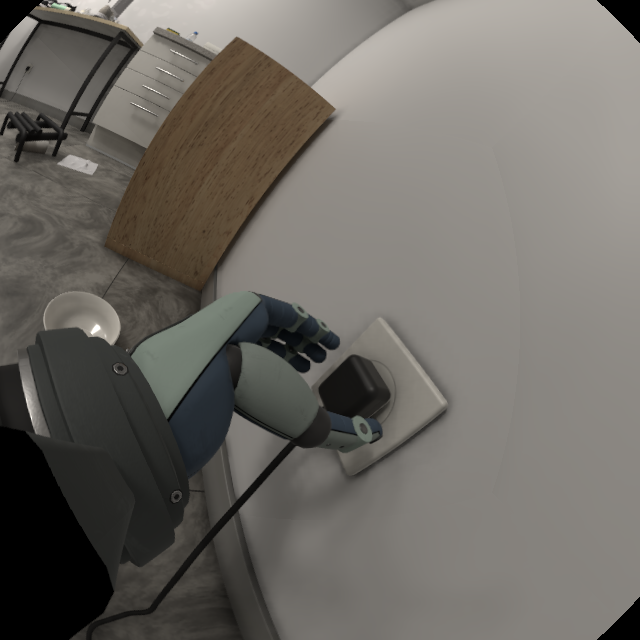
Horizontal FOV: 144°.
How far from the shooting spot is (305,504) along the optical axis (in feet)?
0.567

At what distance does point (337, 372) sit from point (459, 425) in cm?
8.2

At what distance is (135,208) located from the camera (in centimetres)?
47.1

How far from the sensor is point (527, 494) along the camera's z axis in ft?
0.247

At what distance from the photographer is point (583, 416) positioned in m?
0.069

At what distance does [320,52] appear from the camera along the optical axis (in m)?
1.156

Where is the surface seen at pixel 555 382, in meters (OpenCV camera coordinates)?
(0.120, 0.032, 0.088)

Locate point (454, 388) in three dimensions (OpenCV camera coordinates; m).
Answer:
(0.079, 0.040, 0.132)

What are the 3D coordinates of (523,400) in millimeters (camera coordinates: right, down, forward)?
(106, 42, 99)

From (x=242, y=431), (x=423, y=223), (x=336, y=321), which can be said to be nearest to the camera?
(x=423, y=223)

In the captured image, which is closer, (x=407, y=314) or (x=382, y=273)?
(x=407, y=314)

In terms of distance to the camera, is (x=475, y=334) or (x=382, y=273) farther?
(x=382, y=273)

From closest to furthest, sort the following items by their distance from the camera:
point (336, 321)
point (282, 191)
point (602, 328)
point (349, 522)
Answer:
point (602, 328) < point (349, 522) < point (336, 321) < point (282, 191)

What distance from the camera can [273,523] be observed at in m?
0.187

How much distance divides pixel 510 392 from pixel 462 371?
3.3 cm

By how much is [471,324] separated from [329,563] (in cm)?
20.2

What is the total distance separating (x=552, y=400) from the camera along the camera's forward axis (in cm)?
8.6

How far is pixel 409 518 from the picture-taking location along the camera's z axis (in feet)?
0.376

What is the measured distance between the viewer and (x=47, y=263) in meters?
0.307

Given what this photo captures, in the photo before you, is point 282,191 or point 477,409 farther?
point 282,191

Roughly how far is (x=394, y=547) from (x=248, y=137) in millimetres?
708

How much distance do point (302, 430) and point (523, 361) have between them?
0.390 ft

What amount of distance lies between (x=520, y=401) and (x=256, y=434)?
0.250 m
